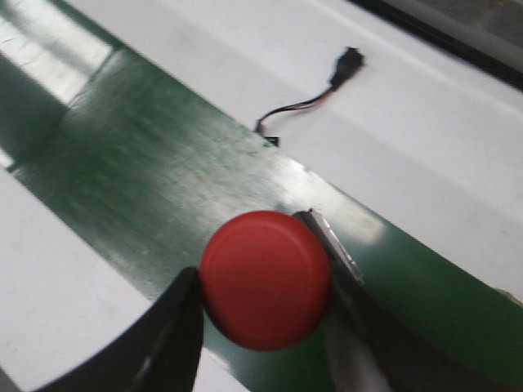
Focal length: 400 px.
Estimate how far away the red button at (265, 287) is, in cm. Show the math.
True size ≈ 3.7 cm
Opposite edges: (265, 211), (265, 349)
Apparent size = 349 - 211 = 138 px
Distance from the camera = focal length * true size / apparent size = 400 * 3.7 / 138 = 10.7 cm
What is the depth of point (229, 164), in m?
0.312
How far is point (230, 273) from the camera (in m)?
0.110
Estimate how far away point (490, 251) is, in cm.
32.7
